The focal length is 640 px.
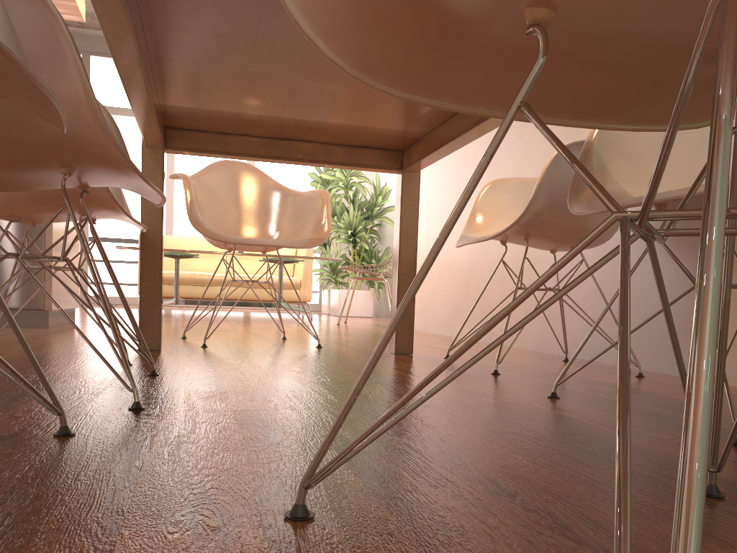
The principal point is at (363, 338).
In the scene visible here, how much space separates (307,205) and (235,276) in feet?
12.8

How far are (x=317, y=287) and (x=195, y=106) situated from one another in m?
6.78

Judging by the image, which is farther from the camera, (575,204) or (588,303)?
(588,303)

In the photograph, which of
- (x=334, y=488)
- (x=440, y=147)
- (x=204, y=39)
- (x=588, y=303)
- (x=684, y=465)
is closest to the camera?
(x=684, y=465)

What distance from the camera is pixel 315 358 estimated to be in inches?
86.0

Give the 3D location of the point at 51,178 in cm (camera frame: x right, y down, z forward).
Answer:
(-62, -32, 126)

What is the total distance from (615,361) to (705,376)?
233 cm

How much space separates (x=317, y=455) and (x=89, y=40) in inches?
346

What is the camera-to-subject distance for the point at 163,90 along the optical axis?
5.95 ft

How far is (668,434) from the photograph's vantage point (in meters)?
1.09

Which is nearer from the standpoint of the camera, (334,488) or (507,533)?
(507,533)

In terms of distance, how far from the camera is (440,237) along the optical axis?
53cm

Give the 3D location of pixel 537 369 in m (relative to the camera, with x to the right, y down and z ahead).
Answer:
(0.58, 0.10, 2.13)

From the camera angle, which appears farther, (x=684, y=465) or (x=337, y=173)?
(x=337, y=173)

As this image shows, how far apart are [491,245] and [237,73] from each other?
2.05 m

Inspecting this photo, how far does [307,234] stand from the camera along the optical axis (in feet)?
8.99

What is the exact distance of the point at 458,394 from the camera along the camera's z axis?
1.46 m

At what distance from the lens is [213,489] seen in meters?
0.69

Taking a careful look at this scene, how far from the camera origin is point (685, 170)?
155 cm

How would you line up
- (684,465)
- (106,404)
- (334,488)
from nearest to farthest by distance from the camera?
(684,465)
(334,488)
(106,404)

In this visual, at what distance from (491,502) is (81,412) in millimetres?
739

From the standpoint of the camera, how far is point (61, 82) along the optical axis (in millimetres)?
1052

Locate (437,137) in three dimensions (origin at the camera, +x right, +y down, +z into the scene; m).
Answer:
(0.24, -0.66, 2.08)
